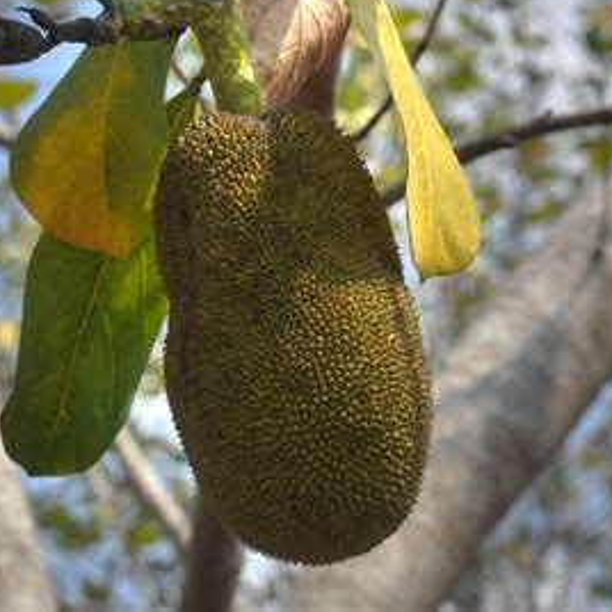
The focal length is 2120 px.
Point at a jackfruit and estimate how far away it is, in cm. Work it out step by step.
Location: (288, 336)
Edge pixels: (247, 117), (334, 560)
Span in the image = sqrt((334 - 247)**2 + (560 - 117)**2) = 451 px
True span ~ 17.7 cm
Distance from the camera = focal length * true span / span in the image = 2120 * 17.7 / 451 = 83.2 cm
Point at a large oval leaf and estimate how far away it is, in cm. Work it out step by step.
Location: (83, 343)
Edge pixels: (37, 471), (197, 83)
Span in the image = sqrt((197 - 37)**2 + (471 - 83)**2) = 420 px
True span ~ 19.3 cm
Distance from the camera = focal length * true span / span in the image = 2120 * 19.3 / 420 = 97.4 cm
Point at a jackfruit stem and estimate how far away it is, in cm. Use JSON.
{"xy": [222, 14], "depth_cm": 86.8}
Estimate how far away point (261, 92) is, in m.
0.889
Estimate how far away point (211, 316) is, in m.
0.839
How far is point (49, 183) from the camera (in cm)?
91.0
